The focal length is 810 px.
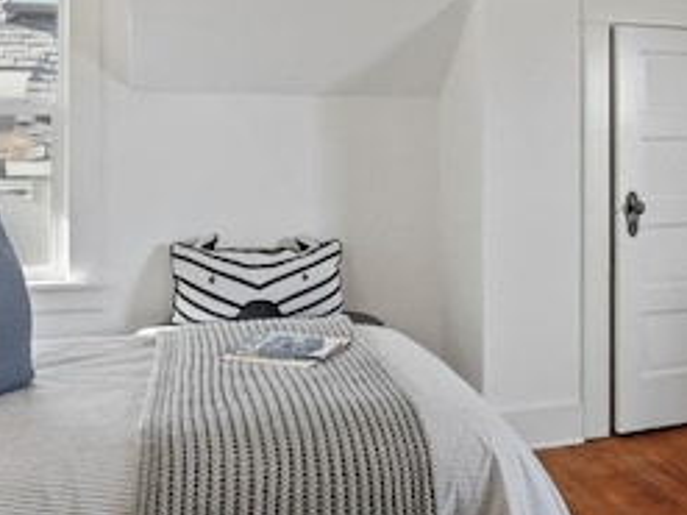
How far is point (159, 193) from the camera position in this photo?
351 centimetres

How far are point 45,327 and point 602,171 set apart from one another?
2.35 m

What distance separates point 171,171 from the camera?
351 cm

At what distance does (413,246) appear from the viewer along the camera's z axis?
3.71 metres

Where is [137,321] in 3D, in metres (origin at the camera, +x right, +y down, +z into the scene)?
(-0.84, 0.24, 3.58)

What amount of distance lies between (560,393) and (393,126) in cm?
136

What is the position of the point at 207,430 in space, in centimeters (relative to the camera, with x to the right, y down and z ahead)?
(-26, 33, 172)

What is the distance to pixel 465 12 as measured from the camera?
10.3ft

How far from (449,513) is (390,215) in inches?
82.7

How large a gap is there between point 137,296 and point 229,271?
42cm

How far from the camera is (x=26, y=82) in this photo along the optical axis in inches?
134

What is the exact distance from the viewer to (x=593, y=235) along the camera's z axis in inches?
126

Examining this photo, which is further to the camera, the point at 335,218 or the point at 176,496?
the point at 335,218

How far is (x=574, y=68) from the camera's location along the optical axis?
3.10m

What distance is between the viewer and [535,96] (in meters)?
3.09

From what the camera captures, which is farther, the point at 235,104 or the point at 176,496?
the point at 235,104

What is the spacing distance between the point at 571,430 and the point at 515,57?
4.96 feet

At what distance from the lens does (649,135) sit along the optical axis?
3203 mm

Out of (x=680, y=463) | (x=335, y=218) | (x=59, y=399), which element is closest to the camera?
(x=59, y=399)

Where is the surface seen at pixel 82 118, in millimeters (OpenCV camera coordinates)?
(-1051, -586, 3395)

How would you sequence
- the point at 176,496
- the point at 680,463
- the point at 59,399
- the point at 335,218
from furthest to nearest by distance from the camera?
1. the point at 335,218
2. the point at 680,463
3. the point at 59,399
4. the point at 176,496

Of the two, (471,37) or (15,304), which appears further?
(471,37)

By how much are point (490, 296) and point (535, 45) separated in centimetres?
101
